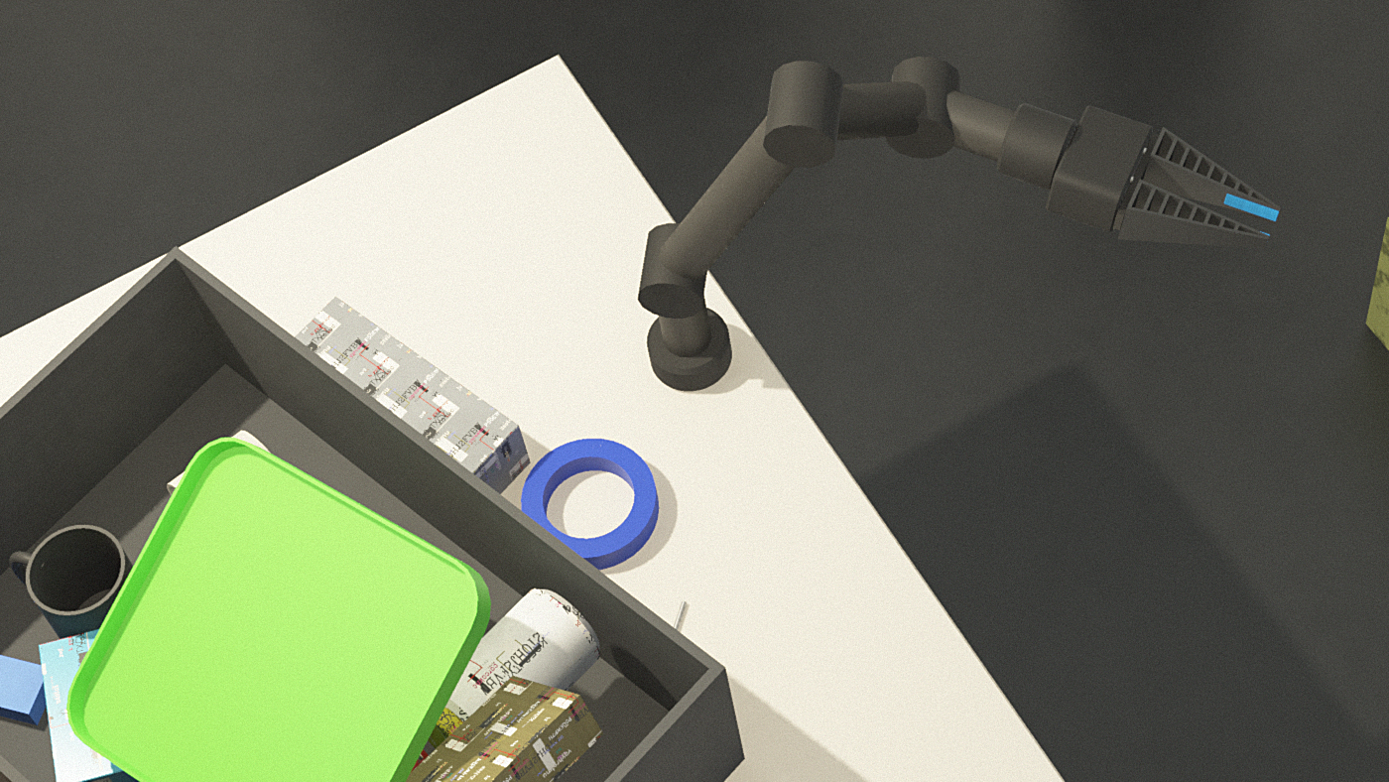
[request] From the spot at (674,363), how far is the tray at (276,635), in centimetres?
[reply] 44 cm
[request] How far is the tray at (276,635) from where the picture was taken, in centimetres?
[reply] 205 cm
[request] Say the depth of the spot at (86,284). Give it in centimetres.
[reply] 354 cm
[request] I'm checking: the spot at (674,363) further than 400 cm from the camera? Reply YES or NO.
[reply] NO
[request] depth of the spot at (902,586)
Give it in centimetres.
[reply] 223 cm
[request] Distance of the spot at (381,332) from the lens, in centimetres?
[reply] 232 cm
